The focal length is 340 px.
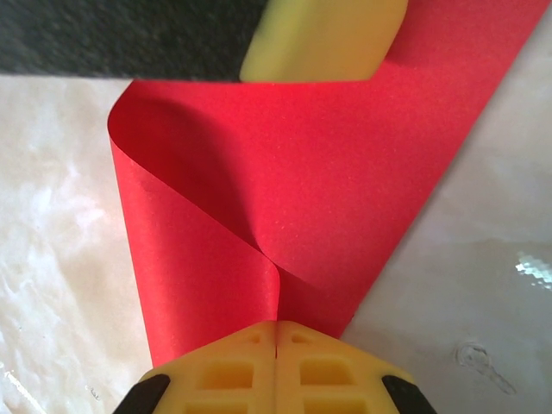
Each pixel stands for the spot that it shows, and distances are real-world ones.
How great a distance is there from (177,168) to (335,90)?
54 mm

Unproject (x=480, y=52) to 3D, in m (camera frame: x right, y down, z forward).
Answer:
(0.045, -0.035, 0.074)

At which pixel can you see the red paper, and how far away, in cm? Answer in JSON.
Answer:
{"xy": [328, 172], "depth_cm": 8.9}

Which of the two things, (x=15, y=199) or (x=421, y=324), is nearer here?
(x=421, y=324)

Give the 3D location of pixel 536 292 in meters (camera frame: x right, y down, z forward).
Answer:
(0.056, 0.018, 0.073)

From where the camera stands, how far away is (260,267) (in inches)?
3.91

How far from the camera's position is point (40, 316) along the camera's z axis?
141 mm

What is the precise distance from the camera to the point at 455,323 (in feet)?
0.259

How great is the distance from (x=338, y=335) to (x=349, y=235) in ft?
0.089

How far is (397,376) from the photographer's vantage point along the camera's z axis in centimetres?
6.3

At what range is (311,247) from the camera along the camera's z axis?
0.303 ft

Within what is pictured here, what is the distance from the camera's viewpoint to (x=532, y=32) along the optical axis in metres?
0.072

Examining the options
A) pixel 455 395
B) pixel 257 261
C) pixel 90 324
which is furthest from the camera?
pixel 90 324

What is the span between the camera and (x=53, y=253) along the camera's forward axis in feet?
0.448

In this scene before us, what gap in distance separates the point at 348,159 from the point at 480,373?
0.059m

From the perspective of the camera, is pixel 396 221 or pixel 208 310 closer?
pixel 396 221

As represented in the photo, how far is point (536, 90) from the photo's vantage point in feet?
0.236
